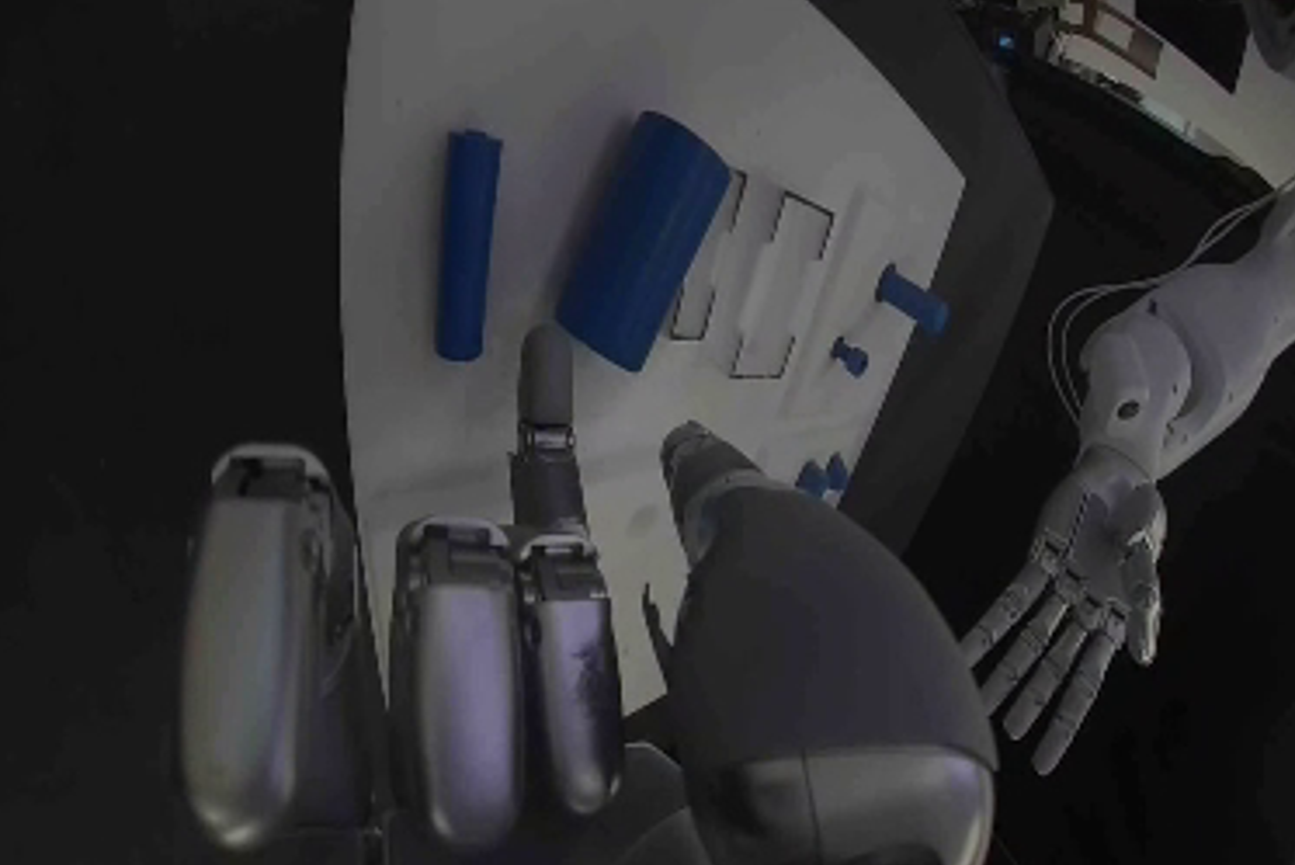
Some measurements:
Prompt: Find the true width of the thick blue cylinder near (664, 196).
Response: 1.2 in

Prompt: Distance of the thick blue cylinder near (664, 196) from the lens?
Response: 4.8 in

